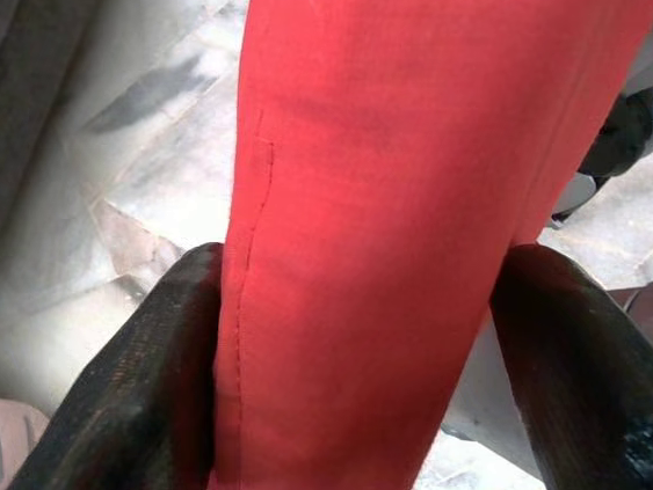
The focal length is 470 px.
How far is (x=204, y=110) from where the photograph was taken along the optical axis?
0.72 meters

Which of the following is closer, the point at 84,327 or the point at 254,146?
the point at 254,146

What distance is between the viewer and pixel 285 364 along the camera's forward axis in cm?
6.2

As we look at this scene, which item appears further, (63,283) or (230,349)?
(63,283)

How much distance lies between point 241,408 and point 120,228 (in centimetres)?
70.2

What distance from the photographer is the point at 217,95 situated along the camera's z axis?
72.2 centimetres

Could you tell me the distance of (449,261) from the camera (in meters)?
0.06

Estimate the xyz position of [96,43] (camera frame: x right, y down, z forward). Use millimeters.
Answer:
(-380, -334, 775)

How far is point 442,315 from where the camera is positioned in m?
0.07

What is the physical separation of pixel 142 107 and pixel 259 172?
2.498ft

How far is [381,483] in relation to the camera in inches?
2.92

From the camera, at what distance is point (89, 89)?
2.489 feet

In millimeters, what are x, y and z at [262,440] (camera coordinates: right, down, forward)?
(-9, 27, 67)

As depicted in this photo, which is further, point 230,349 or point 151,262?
point 151,262

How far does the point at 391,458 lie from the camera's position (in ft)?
0.24

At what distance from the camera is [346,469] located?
6.9 centimetres

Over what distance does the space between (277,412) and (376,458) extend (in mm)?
18

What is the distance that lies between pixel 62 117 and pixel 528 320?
2.770 feet

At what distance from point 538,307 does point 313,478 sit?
43 millimetres

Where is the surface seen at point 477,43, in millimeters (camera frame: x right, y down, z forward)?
(17, -23, 53)
